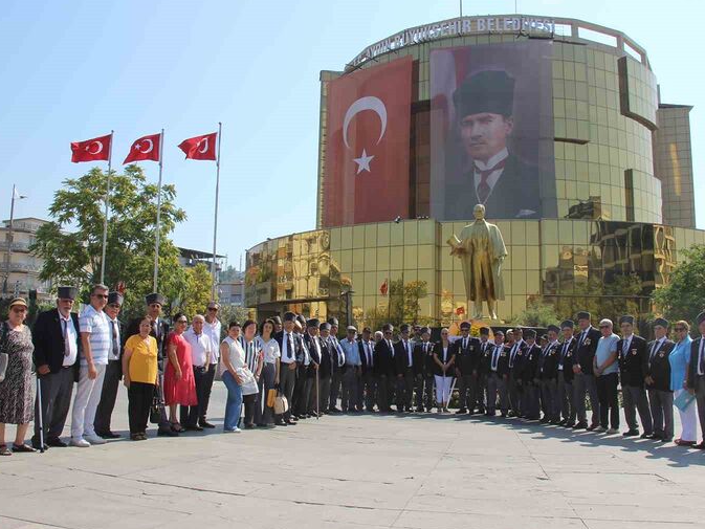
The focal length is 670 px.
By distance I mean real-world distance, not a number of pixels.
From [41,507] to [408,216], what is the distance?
53.1m

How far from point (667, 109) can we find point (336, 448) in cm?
7530

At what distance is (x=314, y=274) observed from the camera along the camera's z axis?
5257cm

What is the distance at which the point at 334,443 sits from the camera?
9516 millimetres

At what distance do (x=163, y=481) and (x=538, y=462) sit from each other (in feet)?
14.5

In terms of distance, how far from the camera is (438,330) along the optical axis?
18.7 metres

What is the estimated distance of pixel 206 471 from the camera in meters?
6.81

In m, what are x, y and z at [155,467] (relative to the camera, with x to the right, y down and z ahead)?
(-2.06, 2.12, 6.95)

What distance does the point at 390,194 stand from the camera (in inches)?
2254

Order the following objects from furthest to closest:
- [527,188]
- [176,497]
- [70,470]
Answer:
[527,188]
[70,470]
[176,497]

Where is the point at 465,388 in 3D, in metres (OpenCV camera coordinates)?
(2.66, 2.91, 15.66)

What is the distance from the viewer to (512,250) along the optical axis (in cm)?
4791

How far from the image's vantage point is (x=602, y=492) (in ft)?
20.0

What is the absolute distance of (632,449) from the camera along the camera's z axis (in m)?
9.47

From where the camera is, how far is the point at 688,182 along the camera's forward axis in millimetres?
72066

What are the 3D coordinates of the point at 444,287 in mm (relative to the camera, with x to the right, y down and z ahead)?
(6805, 1702, 49104)

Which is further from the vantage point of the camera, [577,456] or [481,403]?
[481,403]

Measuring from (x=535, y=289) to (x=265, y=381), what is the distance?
3813 cm

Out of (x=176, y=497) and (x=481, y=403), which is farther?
(x=481, y=403)

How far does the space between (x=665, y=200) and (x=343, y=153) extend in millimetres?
36870

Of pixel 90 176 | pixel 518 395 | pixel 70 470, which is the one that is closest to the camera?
pixel 70 470

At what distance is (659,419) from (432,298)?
37.4 metres
